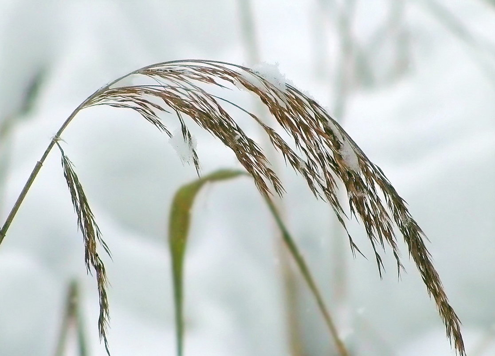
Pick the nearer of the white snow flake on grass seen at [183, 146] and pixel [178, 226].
The white snow flake on grass seen at [183, 146]

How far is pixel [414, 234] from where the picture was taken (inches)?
11.8 in

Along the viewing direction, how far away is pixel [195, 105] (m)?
0.304 m

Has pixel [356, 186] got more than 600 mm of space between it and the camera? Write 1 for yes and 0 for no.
0

